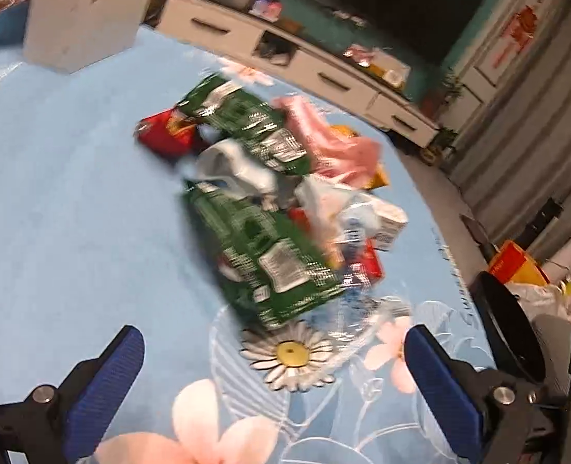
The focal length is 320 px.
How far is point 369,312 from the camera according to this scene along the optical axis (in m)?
0.251

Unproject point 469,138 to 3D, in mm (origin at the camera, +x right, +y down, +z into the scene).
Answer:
(1770, -894, 2576)

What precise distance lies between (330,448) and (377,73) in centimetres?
243.6

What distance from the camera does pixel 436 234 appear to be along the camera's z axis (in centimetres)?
48.0

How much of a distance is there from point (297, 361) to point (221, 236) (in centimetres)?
10.1

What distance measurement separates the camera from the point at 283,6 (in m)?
1.792

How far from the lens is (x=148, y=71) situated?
392mm

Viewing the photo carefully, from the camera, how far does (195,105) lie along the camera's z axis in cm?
27.9

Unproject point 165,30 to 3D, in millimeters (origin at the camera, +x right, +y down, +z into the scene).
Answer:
(-729, -1258, 1581)

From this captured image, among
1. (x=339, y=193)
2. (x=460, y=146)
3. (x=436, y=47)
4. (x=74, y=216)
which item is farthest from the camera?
(x=460, y=146)

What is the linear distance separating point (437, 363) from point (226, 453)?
129 millimetres

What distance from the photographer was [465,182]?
2.598m

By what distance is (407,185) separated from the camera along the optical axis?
55.8 centimetres

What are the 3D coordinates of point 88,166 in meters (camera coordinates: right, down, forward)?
(-0.166, -0.056, 0.227)

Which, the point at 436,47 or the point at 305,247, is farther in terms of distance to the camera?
the point at 436,47

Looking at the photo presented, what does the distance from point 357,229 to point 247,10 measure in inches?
78.03

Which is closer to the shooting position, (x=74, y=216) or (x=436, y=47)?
(x=74, y=216)

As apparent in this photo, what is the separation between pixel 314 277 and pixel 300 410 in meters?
0.089

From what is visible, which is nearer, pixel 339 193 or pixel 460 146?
pixel 339 193

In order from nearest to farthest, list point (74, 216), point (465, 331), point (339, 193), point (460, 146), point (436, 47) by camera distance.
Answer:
1. point (74, 216)
2. point (339, 193)
3. point (465, 331)
4. point (436, 47)
5. point (460, 146)

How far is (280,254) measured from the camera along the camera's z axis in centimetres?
19.6

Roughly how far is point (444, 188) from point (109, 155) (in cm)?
263.8

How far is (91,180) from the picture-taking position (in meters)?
0.220
